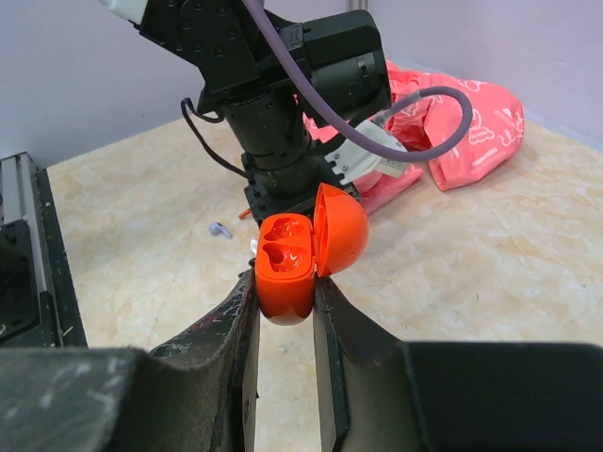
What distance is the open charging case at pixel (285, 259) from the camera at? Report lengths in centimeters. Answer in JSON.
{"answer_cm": 13.2}
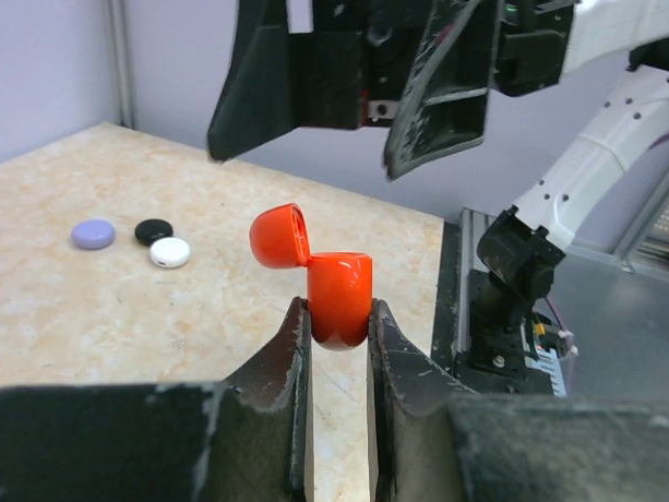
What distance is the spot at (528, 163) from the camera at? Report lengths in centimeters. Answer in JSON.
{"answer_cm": 74.6}
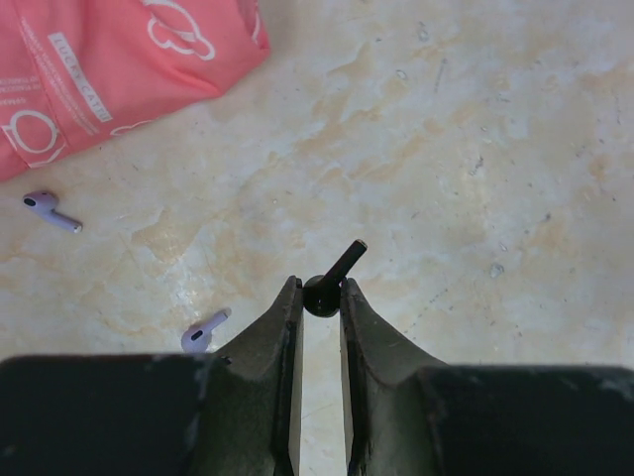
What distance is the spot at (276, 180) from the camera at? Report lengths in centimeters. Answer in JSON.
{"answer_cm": 22.7}
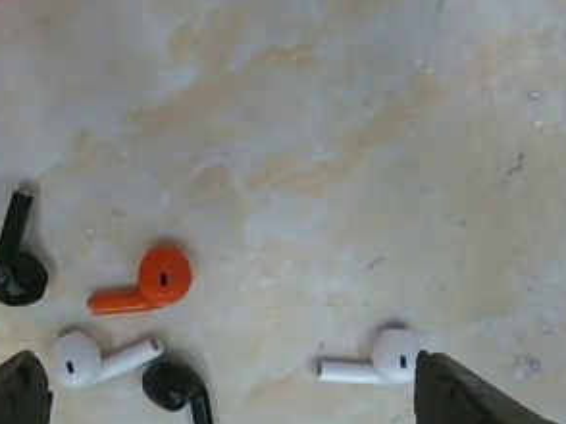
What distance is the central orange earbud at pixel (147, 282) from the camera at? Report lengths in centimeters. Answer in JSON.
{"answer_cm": 21.0}
